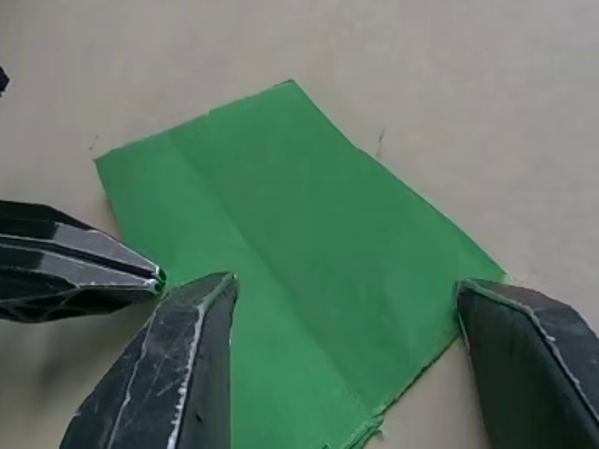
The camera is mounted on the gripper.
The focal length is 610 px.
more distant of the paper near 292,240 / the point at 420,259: the paper near 292,240
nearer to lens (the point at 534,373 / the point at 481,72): the point at 534,373
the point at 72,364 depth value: 18 centimetres
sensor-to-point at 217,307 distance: 8 centimetres
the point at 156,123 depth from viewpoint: 20 centimetres
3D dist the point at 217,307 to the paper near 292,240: 6 centimetres
